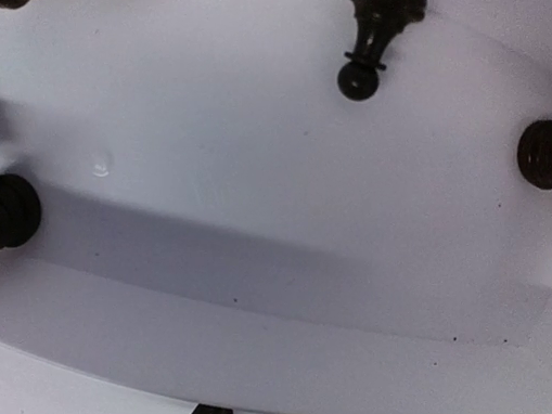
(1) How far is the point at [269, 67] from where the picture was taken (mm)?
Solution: 70
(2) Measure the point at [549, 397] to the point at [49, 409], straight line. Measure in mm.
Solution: 148
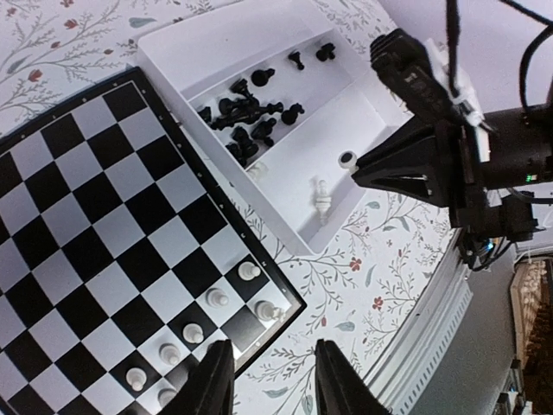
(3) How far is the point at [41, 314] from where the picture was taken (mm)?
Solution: 162
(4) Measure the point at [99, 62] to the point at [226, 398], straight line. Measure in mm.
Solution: 300
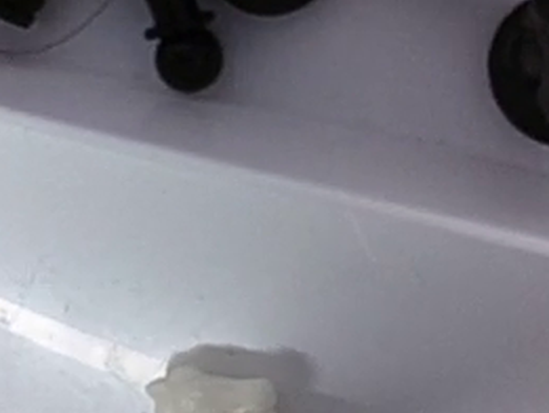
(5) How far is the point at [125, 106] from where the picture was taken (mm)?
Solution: 74
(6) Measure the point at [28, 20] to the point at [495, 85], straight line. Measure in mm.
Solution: 57
